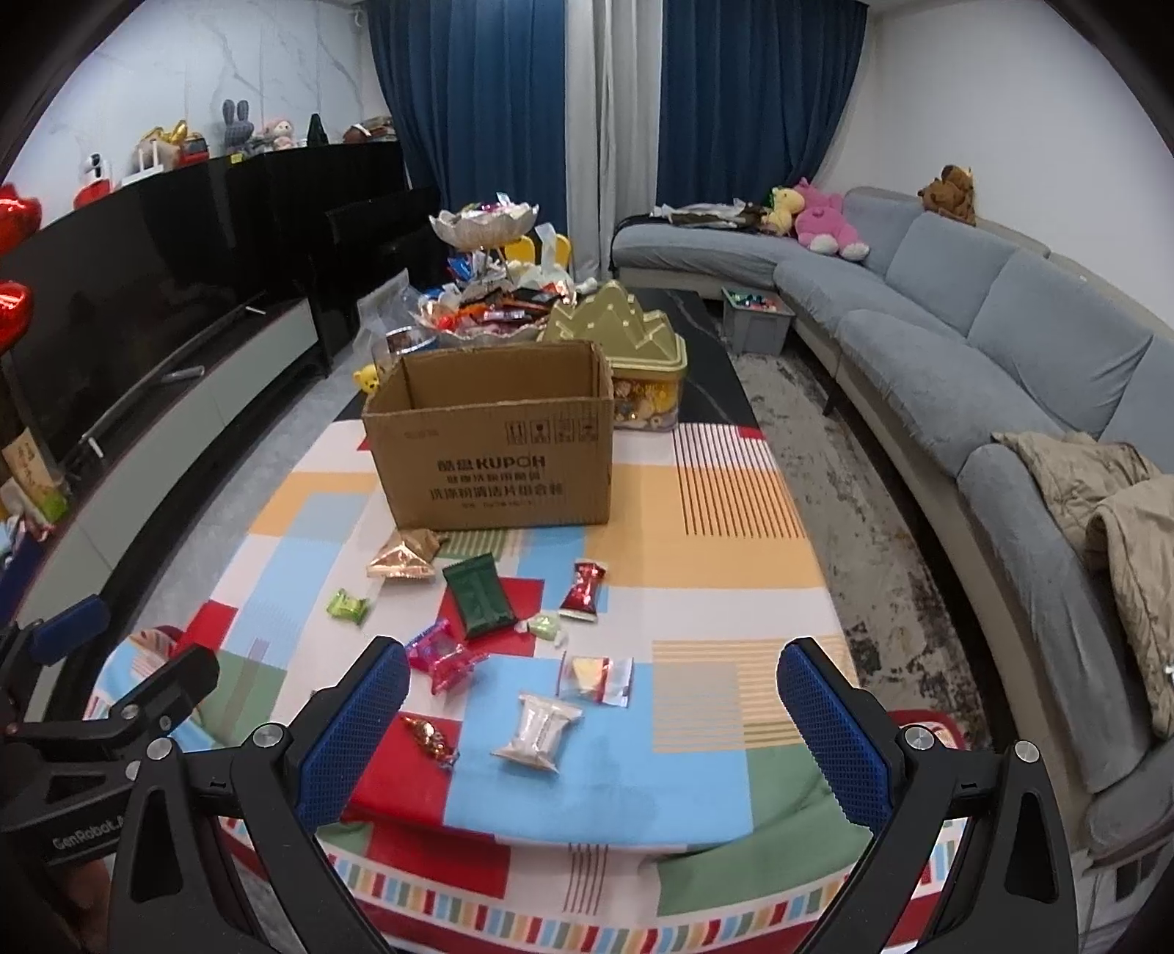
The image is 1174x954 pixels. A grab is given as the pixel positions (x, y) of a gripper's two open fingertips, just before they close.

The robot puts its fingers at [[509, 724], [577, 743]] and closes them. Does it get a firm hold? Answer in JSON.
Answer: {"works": true}

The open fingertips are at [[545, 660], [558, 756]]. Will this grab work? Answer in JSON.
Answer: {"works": false, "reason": "finger_hits_object"}

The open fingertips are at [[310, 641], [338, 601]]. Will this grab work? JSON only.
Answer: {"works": false, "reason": "finger_hits_object"}

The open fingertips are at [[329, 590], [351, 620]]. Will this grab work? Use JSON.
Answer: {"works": false, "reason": "finger_hits_object"}

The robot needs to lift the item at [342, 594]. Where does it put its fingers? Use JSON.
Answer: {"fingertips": [[320, 596], [387, 613]]}

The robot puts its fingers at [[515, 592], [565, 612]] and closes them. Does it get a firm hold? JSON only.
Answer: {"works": false, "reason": "finger_hits_object"}

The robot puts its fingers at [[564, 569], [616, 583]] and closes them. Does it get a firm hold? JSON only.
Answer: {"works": true}

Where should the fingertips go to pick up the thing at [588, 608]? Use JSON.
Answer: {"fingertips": [[562, 586], [610, 599]]}

